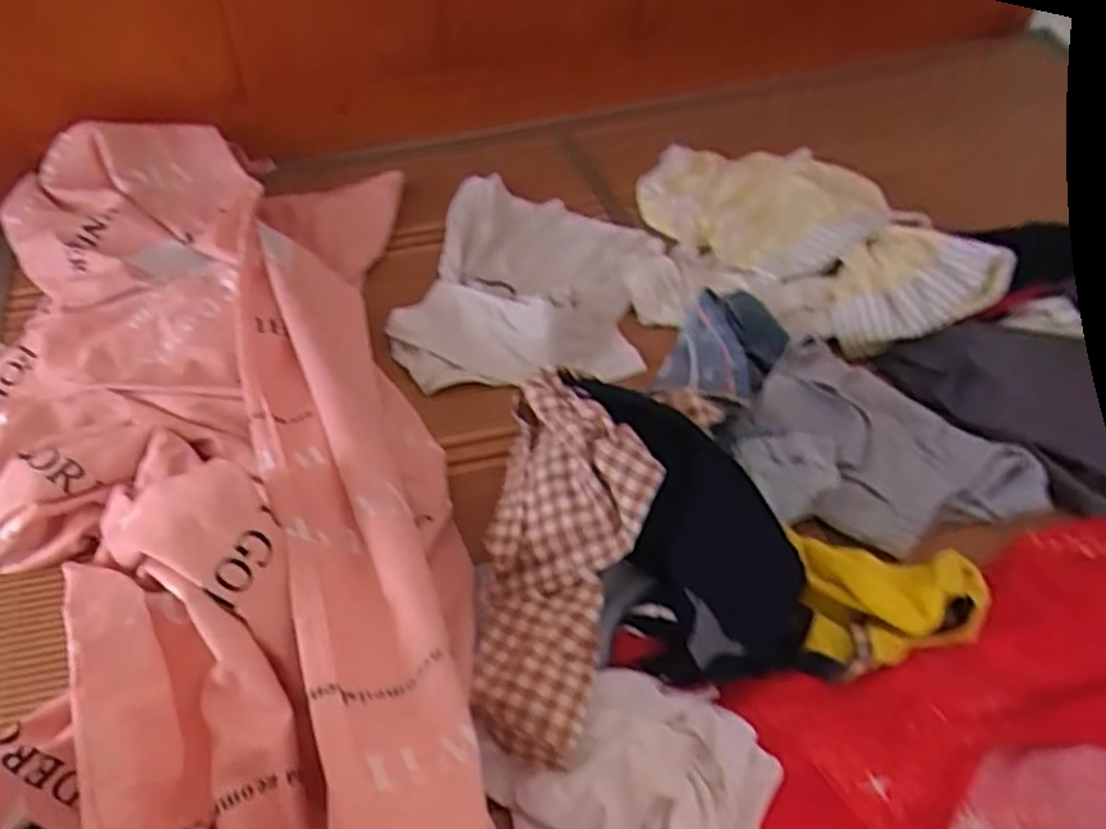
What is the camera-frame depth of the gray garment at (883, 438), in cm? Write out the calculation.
Edge pixels: (773, 366), (1051, 509)
Physical span across the view ≈ 30.7 cm
Span in the image = √((1051 - 773)² + (509 - 366)²) = 313 px
Focal length ≈ 780 px
Distance = focal length · physical span / span in the image = 780 · 30.7 / 313 = 76.5 cm
